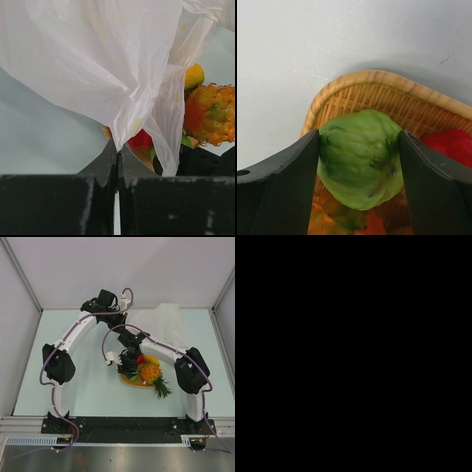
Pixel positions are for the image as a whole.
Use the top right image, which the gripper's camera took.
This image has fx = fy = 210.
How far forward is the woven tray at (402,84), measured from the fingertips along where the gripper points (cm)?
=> 3.6cm
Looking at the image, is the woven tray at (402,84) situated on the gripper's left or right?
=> right
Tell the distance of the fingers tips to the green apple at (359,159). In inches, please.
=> 1.0in
